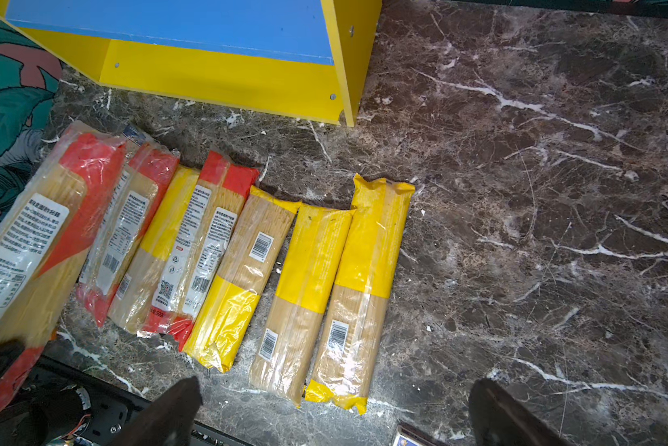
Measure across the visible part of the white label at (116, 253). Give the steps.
Physical size ≈ 16.2 cm
Endpoints: (101, 291), (140, 194)
Size in pixels = √((140 - 101)² + (291 - 194)²) = 105 px
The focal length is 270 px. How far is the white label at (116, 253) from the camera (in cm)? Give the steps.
Distance = focal length · physical size / size in pixels = 270 · 16.2 / 105 = 41.7 cm
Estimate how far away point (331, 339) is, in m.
0.384
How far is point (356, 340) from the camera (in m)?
0.379
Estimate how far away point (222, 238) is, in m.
0.424
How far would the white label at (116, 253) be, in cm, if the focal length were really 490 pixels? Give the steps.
Distance = focal length · physical size / size in pixels = 490 · 16.2 / 105 = 75.6 cm
